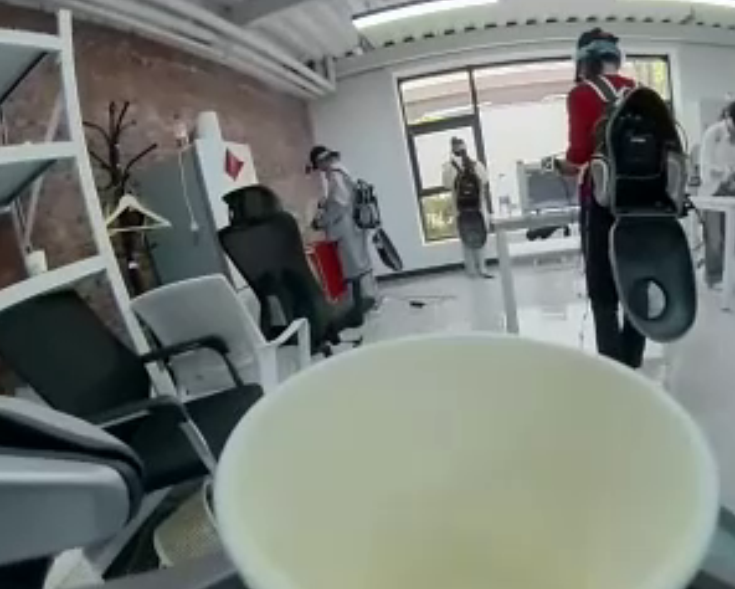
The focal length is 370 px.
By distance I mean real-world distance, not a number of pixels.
What's the as-the-crow-flies distance from the point at 708,90 to the point at 490,88? 2.72 meters
What's the as-the-crow-flies distance from the point at 535,324 to the point at 731,406? 1.43 meters
What's the as-the-crow-flies distance from the point at 281,289 to the point at 182,540? 1.18 meters
How far does the point at 708,90 lie from the point of view of this shot? 3.21 meters
